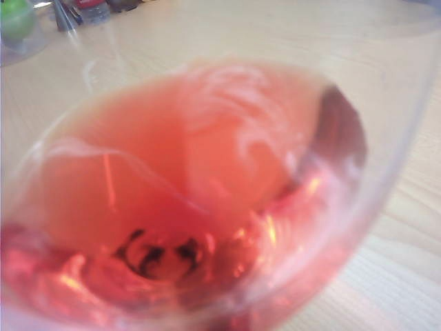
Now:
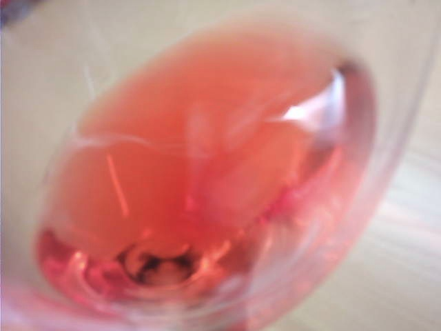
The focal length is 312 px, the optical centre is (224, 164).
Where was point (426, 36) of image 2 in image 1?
out of view
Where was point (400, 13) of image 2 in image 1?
out of view
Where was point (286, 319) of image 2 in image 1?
out of view
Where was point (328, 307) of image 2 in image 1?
out of view
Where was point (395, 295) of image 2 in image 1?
out of view
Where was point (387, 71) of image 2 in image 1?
out of view
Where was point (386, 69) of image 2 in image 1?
out of view
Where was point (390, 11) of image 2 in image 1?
out of view
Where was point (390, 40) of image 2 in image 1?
out of view
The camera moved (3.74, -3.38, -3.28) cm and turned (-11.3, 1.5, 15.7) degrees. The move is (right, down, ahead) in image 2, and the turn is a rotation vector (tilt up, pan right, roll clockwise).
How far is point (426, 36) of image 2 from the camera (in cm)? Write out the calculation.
In image 1: out of view, so can't triangulate
Depth by eye ≈ 28.5 cm
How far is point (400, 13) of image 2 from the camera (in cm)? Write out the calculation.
In image 1: out of view, so can't triangulate
Depth by eye ≈ 31.0 cm
